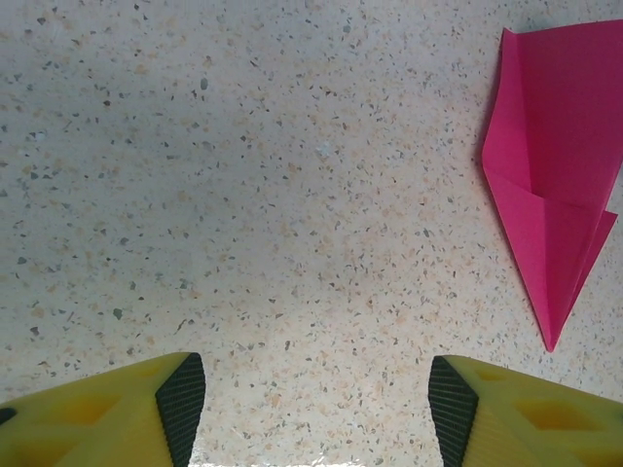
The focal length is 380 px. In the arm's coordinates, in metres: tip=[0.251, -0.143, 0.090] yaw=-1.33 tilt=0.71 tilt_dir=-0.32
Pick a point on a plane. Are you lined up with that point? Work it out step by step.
Plane: at (555, 195)
Spot straight below the gripper: (241, 328)
Offset right in the picture ≈ 0.193 m
Offset up in the picture ≈ 0.074 m
Picture right, in the arm's axes = (cos(yaw), sin(yaw)) = (cos(-1.33), sin(-1.33)) = (0.238, -0.971)
Picture up, in the arm's axes = (-sin(yaw), cos(yaw)) = (0.971, 0.238)
Move = offset right × picture right + offset up × picture up = 0.193 × (0.238, -0.971) + 0.074 × (0.971, 0.238) = (0.118, -0.170) m
Target = tip + move = (0.251, -0.143) + (0.118, -0.170) = (0.369, -0.313) m
Distance to move = √(0.118² + (-0.170)²) = 0.207 m
Lined up (within 0.02 m)? 0.207 ≥ 0.02, so no
